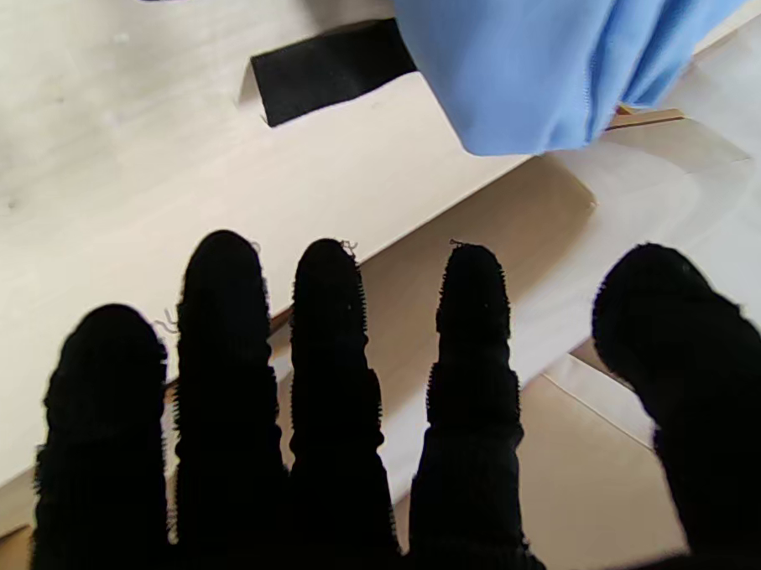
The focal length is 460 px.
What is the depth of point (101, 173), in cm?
16.1
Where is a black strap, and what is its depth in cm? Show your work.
Location: (330, 68)
Opposite edges: (319, 33), (343, 102)
Size in the image = sqrt((343 - 319)**2 + (102 - 33)**2) = 73 px
Physical size ~ 2.7 cm
Distance from the camera = focal length * physical size / size in the image = 460 * 2.7 / 73 = 17.0 cm
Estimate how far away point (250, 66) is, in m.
0.164
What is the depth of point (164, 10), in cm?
13.1
